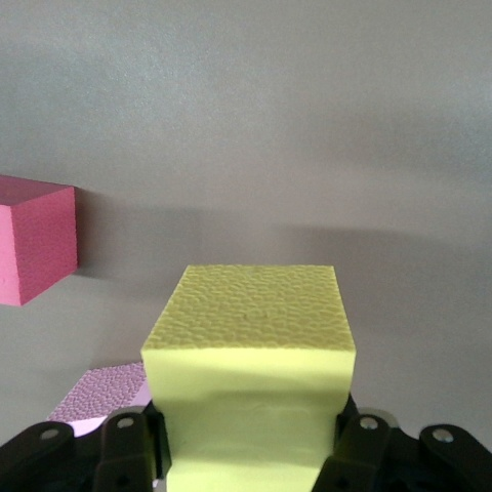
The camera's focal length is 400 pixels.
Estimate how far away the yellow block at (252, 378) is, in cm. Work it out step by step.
Real size: about 5.9 cm
Endpoints: (148, 378), (351, 378)
Size in pixels = 351 - 148 = 203 px
Distance from the camera = focal length * real size / size in pixels = 400 * 5.9 / 203 = 11.6 cm
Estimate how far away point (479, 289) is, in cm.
26.7
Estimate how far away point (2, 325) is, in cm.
30.2
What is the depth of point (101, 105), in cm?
24.4
